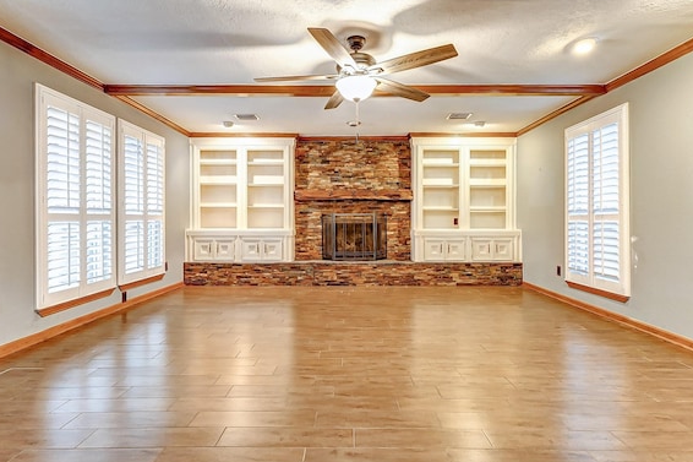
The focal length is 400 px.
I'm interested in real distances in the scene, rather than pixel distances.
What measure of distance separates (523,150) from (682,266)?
3416 mm

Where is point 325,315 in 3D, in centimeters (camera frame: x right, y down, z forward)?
(-24, 93, 444)

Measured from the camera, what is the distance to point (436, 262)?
21.6 feet

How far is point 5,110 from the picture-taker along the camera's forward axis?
9.89 feet

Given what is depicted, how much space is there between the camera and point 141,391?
2423mm

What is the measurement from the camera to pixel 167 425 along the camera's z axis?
2017 mm

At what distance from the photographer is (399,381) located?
2619mm

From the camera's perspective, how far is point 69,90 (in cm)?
370

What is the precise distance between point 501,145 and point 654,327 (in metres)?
3.75

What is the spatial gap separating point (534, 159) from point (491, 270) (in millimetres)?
1821

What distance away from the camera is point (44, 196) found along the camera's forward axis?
3340mm

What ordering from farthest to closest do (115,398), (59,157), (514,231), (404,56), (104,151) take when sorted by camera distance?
(514,231) → (104,151) → (59,157) → (404,56) → (115,398)

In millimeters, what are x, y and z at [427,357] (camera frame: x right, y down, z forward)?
(615, 957, 3095)

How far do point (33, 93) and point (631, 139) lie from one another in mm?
5464

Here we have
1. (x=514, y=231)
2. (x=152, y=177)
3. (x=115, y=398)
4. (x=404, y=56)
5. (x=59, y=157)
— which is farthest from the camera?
(x=514, y=231)

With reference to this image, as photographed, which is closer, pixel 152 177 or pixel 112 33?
pixel 112 33

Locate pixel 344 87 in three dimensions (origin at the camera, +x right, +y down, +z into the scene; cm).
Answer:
(-2, -114, 316)

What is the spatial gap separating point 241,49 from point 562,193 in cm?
426

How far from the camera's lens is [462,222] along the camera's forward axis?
22.2 ft

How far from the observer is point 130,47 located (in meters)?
3.25

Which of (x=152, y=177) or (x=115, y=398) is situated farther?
(x=152, y=177)

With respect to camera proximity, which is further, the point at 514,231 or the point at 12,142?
the point at 514,231

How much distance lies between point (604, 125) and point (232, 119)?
458 cm
